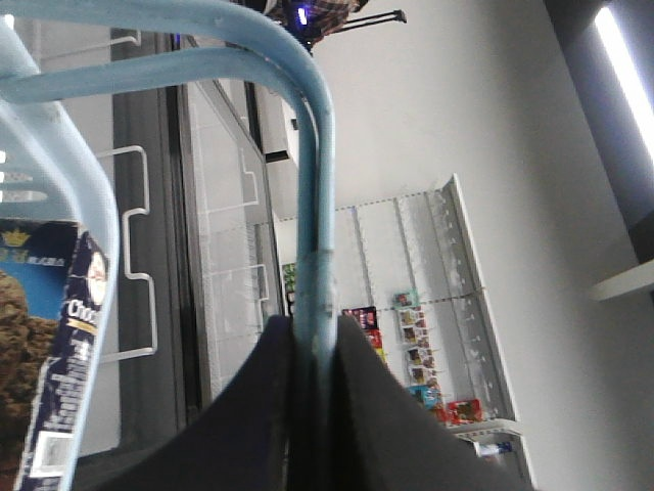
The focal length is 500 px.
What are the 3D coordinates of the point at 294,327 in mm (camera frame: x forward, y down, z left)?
(104, 21, 4)

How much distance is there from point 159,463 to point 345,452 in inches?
1.28

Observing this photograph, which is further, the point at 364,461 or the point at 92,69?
the point at 92,69

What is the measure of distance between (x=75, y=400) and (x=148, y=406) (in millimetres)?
488

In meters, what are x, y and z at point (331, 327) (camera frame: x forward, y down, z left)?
(0.104, 0.021, -0.003)

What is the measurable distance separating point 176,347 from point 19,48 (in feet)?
2.108

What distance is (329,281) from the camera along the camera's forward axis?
10.5cm

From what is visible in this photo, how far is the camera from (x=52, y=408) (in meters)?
0.200

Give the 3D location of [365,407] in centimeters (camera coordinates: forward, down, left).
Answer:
(8.0, 2.9, -0.8)

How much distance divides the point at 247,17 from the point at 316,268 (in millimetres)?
58

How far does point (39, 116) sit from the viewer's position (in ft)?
0.672

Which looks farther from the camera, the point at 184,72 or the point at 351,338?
the point at 184,72

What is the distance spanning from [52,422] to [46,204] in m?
0.090

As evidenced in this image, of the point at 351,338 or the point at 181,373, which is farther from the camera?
the point at 181,373

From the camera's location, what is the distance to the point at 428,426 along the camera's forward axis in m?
0.074

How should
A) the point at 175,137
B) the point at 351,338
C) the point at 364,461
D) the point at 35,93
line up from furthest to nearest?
the point at 175,137 → the point at 35,93 → the point at 351,338 → the point at 364,461

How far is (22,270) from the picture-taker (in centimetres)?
21.4

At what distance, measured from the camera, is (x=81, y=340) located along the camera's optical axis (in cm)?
21.5

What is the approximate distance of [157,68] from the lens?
0.453 feet

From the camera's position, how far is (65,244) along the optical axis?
21.9 centimetres

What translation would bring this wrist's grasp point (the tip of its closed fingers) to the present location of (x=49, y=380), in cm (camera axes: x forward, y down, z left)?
(8.1, 3.2, 10.5)

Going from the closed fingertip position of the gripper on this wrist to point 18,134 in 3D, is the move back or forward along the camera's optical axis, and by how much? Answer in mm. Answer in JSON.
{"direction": "forward", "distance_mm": 90}

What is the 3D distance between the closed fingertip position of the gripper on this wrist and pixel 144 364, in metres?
0.667

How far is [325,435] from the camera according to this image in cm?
9.1

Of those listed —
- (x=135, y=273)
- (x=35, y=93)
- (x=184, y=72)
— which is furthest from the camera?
(x=135, y=273)

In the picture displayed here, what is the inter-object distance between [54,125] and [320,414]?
175 mm

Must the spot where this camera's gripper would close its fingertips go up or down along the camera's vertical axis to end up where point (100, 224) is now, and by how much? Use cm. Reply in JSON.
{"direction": "up", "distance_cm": 3.0}
